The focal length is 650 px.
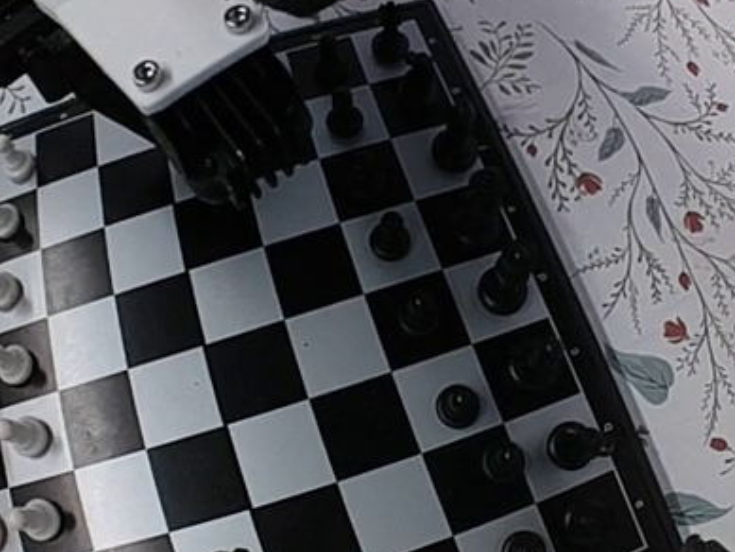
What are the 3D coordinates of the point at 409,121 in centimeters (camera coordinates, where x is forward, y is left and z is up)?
(27.1, -1.7, 6.6)

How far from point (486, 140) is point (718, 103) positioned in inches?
5.48

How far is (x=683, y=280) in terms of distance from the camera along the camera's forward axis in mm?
258

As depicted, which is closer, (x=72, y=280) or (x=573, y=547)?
(x=573, y=547)

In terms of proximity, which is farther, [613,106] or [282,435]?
[613,106]

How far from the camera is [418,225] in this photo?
253 mm

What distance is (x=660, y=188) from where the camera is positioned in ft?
0.901

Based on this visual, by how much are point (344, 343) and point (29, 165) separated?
168 mm

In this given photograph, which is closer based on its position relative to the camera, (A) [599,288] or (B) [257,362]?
(B) [257,362]

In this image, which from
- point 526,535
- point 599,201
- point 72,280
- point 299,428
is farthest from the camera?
point 599,201

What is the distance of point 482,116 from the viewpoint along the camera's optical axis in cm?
27.0

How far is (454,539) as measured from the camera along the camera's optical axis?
209mm

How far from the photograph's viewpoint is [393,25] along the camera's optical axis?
11.19 inches

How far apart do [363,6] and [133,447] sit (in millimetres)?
240

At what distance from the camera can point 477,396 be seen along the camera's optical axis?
0.730ft

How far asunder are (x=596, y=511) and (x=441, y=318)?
9.1cm

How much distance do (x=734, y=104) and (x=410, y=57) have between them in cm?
17.4

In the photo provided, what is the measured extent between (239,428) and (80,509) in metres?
0.071

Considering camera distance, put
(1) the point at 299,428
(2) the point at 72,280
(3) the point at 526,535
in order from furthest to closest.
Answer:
(2) the point at 72,280 → (1) the point at 299,428 → (3) the point at 526,535

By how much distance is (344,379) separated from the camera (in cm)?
23.1

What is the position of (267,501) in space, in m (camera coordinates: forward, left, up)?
(0.216, 0.036, -0.079)

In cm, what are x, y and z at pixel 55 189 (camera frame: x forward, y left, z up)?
(26.5, 14.0, 3.7)

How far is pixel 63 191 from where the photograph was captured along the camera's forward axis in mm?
264
